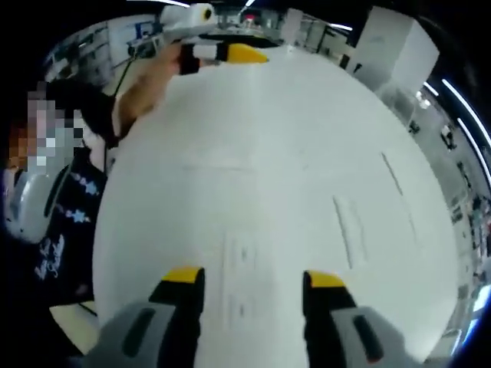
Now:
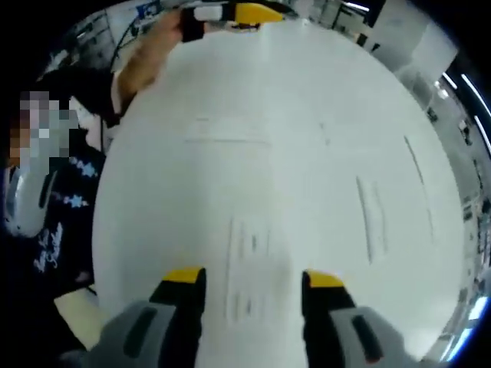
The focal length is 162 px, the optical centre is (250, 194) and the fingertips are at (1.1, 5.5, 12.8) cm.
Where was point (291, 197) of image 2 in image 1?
[275, 215]
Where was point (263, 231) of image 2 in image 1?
[251, 245]
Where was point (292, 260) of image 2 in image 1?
[279, 269]
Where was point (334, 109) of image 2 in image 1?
[313, 134]
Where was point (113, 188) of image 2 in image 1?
[115, 206]
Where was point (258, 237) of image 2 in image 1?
[247, 249]
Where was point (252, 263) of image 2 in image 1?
[243, 272]
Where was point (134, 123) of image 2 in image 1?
[134, 147]
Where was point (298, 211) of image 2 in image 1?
[281, 228]
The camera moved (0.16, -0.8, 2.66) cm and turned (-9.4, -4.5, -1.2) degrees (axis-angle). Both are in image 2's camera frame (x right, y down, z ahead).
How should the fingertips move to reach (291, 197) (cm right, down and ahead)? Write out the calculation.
Same point in image 1: (275, 215)
Lens distortion: small
Without the rotation = (275, 215) rotated by (9.4, 4.5, 1.2) degrees = (288, 189)
Shift in y = 189 − 197 = -8 px, too small to triangulate
Estimated depth ≈ 15.3 cm
Right of the camera = (x − centre x) × depth ÷ focal length = (291 − 250) × 15.3 ÷ 162 = 3.9 cm
Down from the camera = (y − centre y) × depth ÷ focal length = (197 − 194) × 15.3 ÷ 162 = 0.3 cm
From the fingertips = (right, down, depth) − fingertips = (3.9, 0.3, 15.3) − (1.1, 5.5, 12.8) = (2.8, -5.2, 2.5) cm
Between the fingers? no
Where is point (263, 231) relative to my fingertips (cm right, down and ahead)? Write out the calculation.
Same point in image 1: (251, 245)
Lens distortion: too large to triangulate
Estimated depth ≈ 14.0 cm
Right of the camera = (x − centre x) × depth ÷ focal length = (263 − 250) × 14.0 ÷ 162 = 1.1 cm
Down from the camera = (y − centre y) × depth ÷ focal length = (231 − 194) × 14.0 ÷ 162 = 3.2 cm
From the fingertips = (right, down, depth) − fingertips = (1.1, 3.2, 14.0) − (1.1, 5.5, 12.8) = (0.0, -2.3, 1.2) cm
Between the fingers? no
